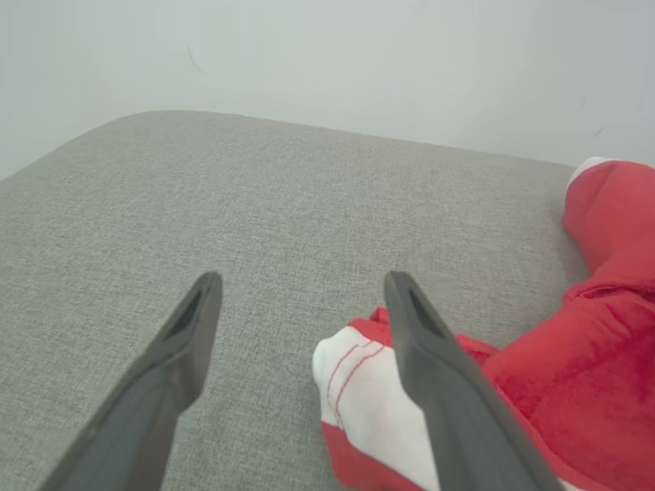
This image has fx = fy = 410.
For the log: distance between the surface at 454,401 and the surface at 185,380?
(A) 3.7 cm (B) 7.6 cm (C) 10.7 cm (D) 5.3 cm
(D) 5.3 cm
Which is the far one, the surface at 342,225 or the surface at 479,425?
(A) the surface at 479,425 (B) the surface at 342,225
(B) the surface at 342,225
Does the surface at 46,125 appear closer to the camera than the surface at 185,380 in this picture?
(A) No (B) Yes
(A) No
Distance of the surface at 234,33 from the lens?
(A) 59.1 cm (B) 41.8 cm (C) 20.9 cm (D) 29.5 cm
(A) 59.1 cm
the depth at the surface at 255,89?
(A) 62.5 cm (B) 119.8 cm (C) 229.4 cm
(A) 62.5 cm
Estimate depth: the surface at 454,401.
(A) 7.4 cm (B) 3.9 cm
(A) 7.4 cm
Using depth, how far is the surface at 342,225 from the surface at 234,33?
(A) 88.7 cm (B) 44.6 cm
(B) 44.6 cm
